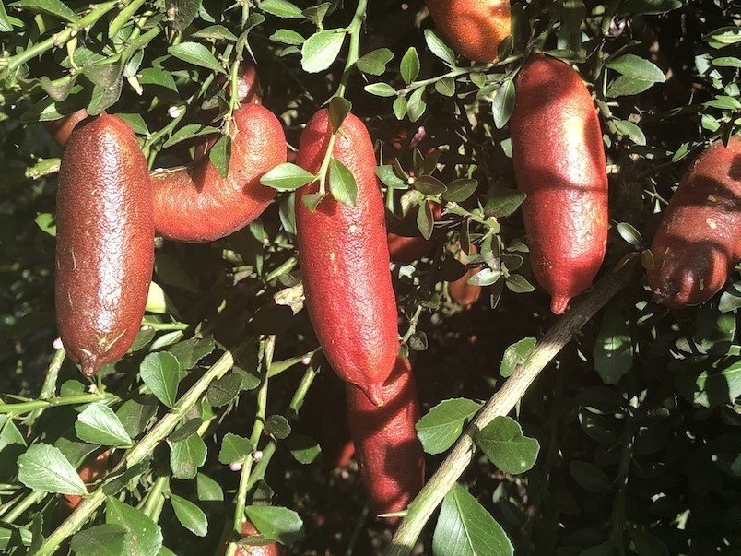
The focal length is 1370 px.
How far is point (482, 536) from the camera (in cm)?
33.3
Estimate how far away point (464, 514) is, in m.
0.34
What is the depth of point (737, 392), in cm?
34.9
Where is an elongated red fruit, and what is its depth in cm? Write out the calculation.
Location: (347, 261)
Edge pixels: (324, 109), (373, 401)
Size in pixels = √((373 − 324)² + (401 − 109)²) = 296 px
Real size ≈ 7.3 cm
Distance = focal length × real size / size in pixels = 1370 × 7.3 / 296 = 33.8 cm
